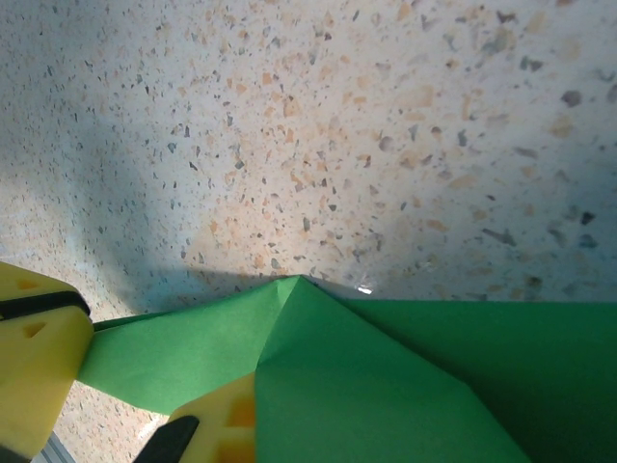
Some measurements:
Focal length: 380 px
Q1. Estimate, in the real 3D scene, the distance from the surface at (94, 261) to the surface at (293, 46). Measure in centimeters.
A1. 14.3 centimeters

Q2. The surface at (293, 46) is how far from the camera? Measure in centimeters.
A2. 8.2 centimeters

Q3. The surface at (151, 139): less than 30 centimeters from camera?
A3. yes

